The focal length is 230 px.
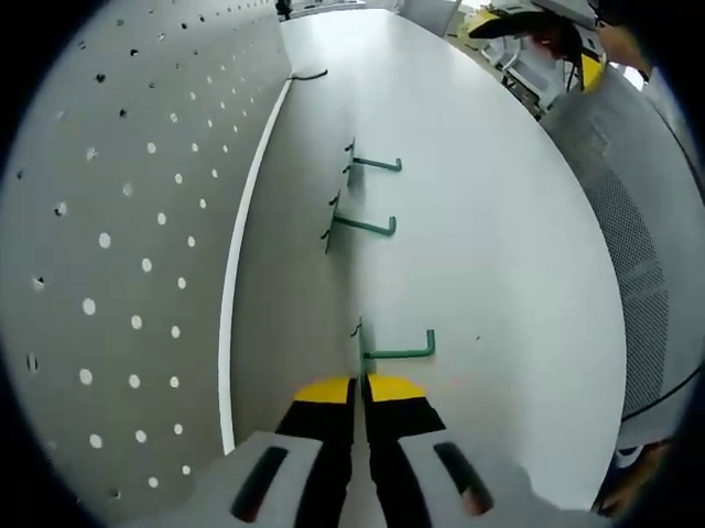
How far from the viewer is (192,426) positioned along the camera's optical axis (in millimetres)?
79

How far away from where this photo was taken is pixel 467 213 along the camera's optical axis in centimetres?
15.4

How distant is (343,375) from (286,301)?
0.186 feet

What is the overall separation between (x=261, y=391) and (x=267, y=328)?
0.041m

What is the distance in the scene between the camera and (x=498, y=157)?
17.4 centimetres

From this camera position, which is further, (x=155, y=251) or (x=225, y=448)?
(x=225, y=448)

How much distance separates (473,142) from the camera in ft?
0.599

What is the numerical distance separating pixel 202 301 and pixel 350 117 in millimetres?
217

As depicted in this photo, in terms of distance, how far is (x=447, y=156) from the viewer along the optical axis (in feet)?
0.577

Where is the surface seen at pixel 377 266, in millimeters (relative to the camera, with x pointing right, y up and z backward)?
(14, 1, -145)

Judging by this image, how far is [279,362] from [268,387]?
0.019 meters

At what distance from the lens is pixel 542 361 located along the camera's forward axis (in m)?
0.111

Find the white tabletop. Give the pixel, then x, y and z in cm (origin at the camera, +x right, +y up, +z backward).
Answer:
[496, 219], at (10.7, 3.8, -15.1)

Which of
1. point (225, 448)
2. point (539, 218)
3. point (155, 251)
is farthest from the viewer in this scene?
point (539, 218)

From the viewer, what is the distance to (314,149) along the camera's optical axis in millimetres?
189

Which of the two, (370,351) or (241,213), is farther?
(241,213)

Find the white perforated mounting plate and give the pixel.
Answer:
(121, 219)

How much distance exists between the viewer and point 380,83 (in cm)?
23.5

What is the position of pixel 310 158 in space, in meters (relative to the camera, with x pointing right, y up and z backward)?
(-0.039, 0.096, -0.185)
